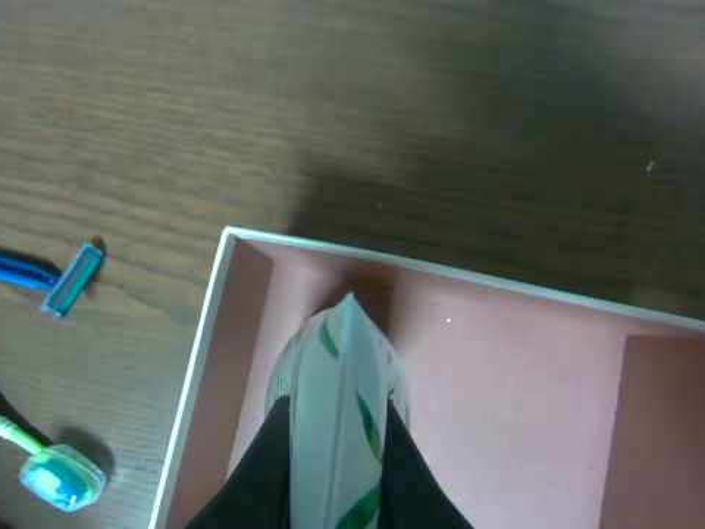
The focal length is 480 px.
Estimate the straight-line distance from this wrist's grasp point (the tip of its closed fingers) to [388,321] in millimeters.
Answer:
161

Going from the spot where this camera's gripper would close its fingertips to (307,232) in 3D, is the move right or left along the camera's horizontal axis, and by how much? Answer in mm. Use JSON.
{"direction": "left", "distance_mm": 20}

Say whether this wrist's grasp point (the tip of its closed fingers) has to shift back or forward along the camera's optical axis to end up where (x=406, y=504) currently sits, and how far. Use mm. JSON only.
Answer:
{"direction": "back", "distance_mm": 36}

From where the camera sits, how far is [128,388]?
25.2cm

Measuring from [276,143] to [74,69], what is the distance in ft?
0.44

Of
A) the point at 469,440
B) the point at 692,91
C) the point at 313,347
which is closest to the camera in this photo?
the point at 313,347

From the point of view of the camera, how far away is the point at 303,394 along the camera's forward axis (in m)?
0.07

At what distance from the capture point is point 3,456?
0.815ft

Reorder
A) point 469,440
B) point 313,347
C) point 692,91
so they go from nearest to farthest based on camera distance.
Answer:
point 313,347 → point 469,440 → point 692,91

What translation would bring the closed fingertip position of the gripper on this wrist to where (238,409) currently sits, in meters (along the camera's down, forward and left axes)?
(0.038, 0.141, 0.052)

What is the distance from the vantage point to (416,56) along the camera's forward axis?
10.70 inches

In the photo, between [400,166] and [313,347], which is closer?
[313,347]

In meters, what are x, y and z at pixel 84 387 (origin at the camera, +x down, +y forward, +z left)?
(0.067, 0.253, 0.147)

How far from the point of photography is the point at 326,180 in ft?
0.87

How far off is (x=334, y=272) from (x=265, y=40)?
0.468 feet

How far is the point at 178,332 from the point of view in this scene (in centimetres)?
25.5

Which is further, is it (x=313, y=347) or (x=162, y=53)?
(x=162, y=53)

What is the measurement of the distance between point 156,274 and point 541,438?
0.724ft

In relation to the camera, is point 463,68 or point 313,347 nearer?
point 313,347

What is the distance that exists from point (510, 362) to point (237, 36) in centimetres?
23.9

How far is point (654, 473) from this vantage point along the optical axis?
0.686 ft

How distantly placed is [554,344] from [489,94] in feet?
0.46

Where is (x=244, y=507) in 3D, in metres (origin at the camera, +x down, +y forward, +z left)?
(0.029, 0.057, 0.013)

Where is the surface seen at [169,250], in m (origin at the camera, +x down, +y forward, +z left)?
(-0.008, 0.261, 0.102)

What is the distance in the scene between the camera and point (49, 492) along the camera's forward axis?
22.6 centimetres

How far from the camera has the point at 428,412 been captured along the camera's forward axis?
0.25m

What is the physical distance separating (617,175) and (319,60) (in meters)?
0.18
